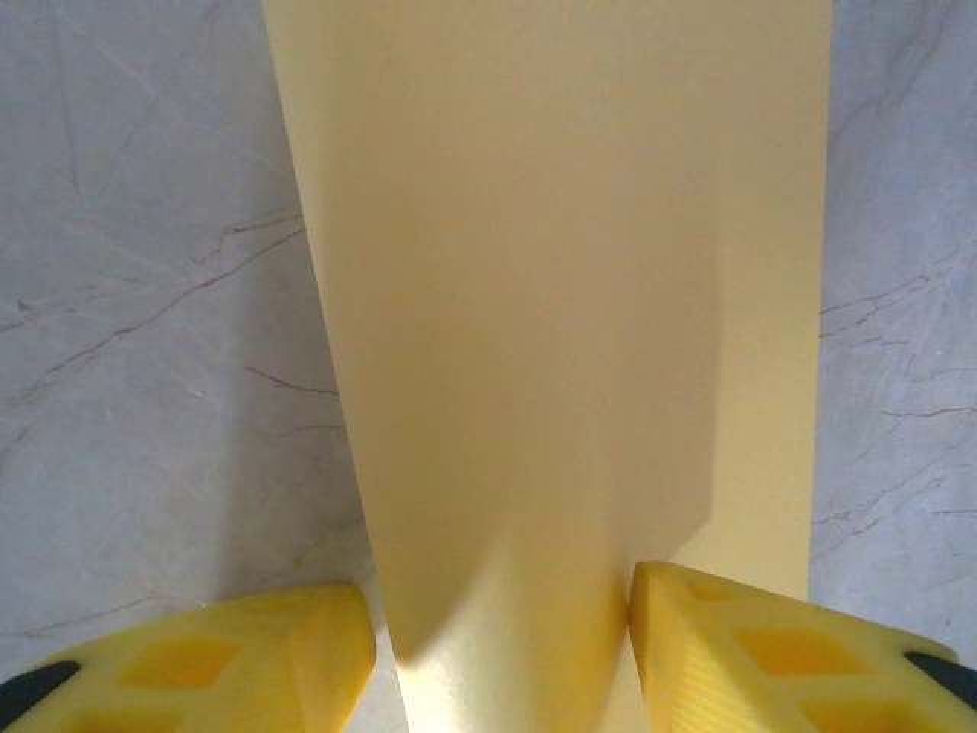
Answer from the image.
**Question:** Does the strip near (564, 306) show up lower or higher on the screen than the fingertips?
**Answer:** Higher.

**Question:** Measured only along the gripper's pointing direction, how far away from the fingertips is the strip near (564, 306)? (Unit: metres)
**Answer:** 0.012 metres.

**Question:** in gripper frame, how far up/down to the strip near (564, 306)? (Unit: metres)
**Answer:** 0.043 metres up.

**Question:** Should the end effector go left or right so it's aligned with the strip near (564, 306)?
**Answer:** right

